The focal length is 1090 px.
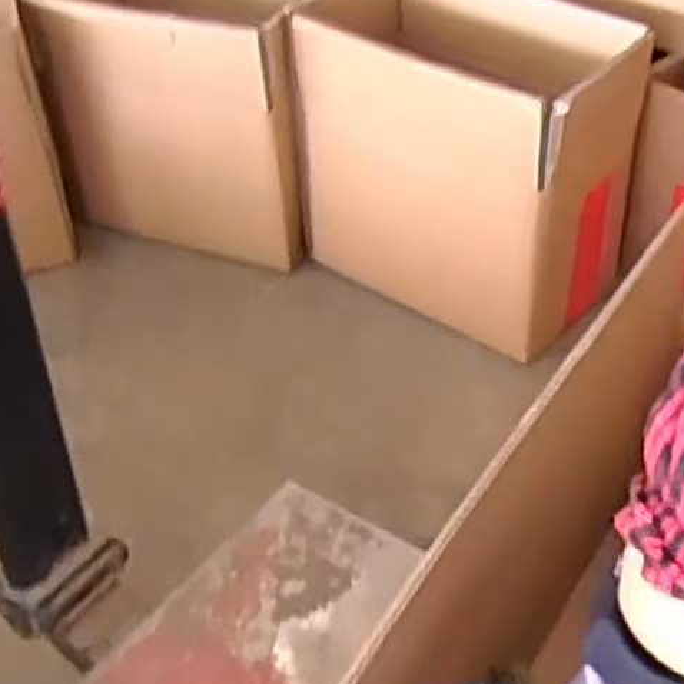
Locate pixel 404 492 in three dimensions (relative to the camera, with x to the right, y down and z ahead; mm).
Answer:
(46, 113, 811)

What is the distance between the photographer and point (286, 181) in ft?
3.16

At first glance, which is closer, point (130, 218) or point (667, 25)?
point (667, 25)

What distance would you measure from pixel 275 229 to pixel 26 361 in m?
0.45

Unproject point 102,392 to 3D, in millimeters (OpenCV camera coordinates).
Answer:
(-205, 43, 928)

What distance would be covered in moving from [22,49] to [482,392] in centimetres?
51.0

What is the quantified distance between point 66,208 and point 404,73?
1.323 ft

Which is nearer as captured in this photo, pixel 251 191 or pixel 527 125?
pixel 527 125

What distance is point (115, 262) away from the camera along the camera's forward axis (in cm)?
105.6

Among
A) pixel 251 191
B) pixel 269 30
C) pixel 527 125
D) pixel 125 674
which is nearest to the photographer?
pixel 125 674

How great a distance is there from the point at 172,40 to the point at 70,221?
231mm

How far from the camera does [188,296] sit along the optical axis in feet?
3.37

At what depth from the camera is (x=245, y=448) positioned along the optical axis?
0.81 meters

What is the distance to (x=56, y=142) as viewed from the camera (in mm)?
1070

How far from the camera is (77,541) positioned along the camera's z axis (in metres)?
0.65

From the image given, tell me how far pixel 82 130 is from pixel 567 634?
2.314 feet

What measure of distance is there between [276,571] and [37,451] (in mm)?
161

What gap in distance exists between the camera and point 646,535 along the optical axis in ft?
1.12

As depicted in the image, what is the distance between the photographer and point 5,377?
566mm

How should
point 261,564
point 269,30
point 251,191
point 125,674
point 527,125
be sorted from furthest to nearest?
point 251,191
point 269,30
point 527,125
point 261,564
point 125,674

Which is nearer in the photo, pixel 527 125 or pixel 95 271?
pixel 527 125

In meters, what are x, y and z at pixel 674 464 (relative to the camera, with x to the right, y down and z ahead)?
(0.104, 0.038, 0.341)

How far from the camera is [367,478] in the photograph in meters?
0.81
